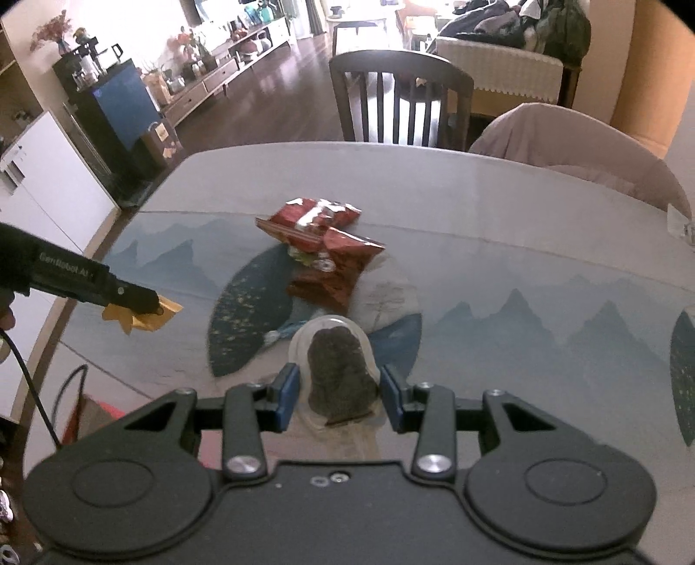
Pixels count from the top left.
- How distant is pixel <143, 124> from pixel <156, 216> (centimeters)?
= 200.6
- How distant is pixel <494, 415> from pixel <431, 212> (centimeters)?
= 36.9
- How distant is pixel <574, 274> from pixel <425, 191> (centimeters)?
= 23.3
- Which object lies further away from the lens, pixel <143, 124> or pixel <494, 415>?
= pixel <143, 124>
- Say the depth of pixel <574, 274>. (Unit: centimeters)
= 32.5
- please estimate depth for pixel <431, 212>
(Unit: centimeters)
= 40.5
